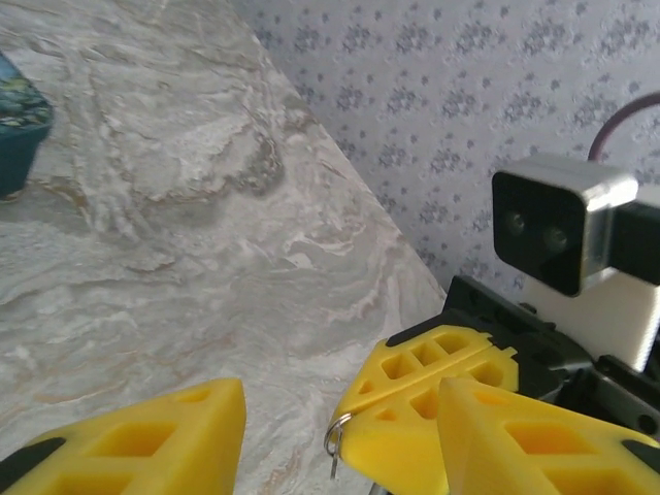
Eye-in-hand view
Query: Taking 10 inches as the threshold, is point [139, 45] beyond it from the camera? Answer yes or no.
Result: Yes.
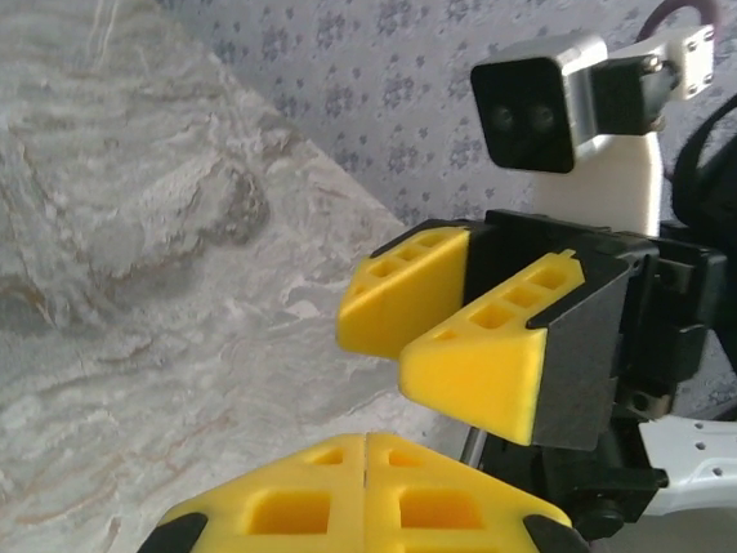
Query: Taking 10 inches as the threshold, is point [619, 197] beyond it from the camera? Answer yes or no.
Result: No.
